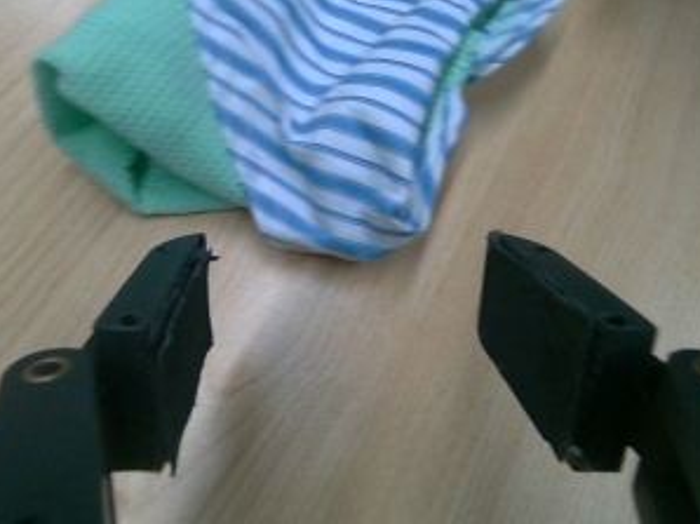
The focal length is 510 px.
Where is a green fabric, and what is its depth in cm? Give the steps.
Position in the image: (120, 74)
Edges: (44, 114), (205, 81)
Span in pixels = sqrt((205 - 44)^2 + (114 - 81)^2) = 164 px
Physical span ≈ 4.8 cm
Depth = focal length * physical span / span in pixels = 510 * 4.8 / 164 = 14.9 cm
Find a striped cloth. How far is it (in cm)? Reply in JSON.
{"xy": [348, 43], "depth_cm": 17.0}
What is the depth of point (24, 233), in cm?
15.5
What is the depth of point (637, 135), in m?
0.175
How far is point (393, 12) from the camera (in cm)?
17.7
